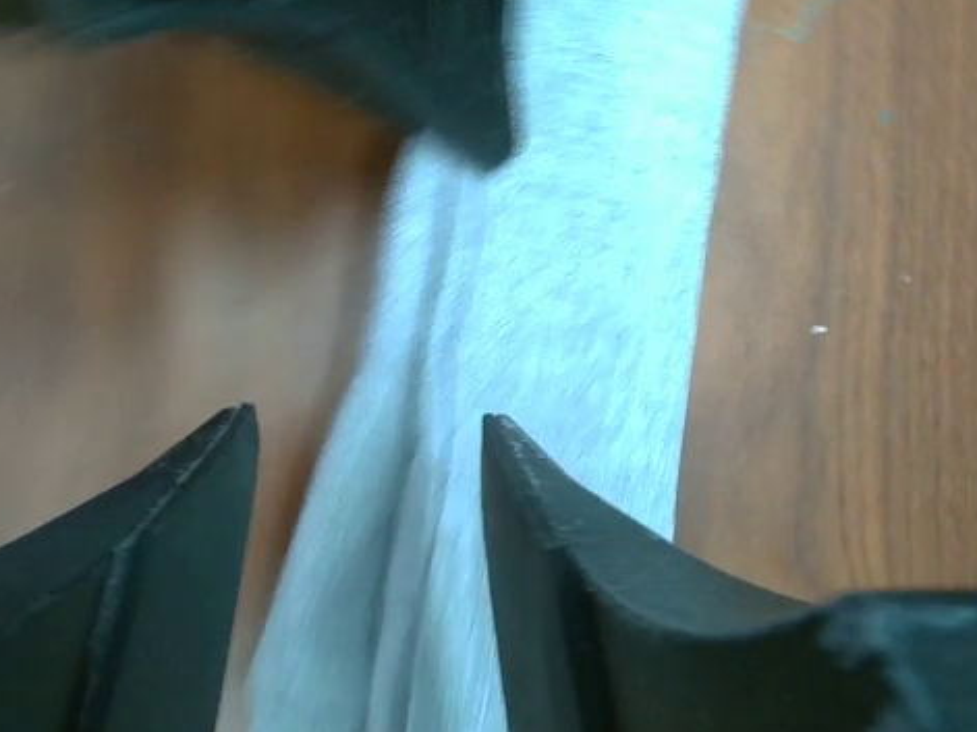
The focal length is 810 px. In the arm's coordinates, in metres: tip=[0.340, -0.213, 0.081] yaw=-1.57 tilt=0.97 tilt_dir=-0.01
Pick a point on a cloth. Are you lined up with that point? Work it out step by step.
Cloth: pixel (538, 287)
Going straight down, the gripper lands at: (371, 425)
Gap right in the picture ≈ 0.042 m
Gap up in the picture ≈ 0.034 m
Picture right, in the arm's axes = (cos(yaw), sin(yaw)) = (cos(-1.57), sin(-1.57)) = (0.001, -1.000)
Picture up, in the arm's axes = (-sin(yaw), cos(yaw)) = (1.000, 0.001)
Move = gap right * picture right + gap up * picture up = 0.042 * (0.001, -1.000) + 0.034 * (1.000, 0.001) = (0.034, -0.042) m
Target = tip + move = (0.340, -0.213) + (0.034, -0.042) = (0.374, -0.255) m
Length of the move = sqrt(0.034^2 + (-0.042)^2) = 0.054 m
Lined up (within 0.02 m)? 0.054 >= 0.02, so no
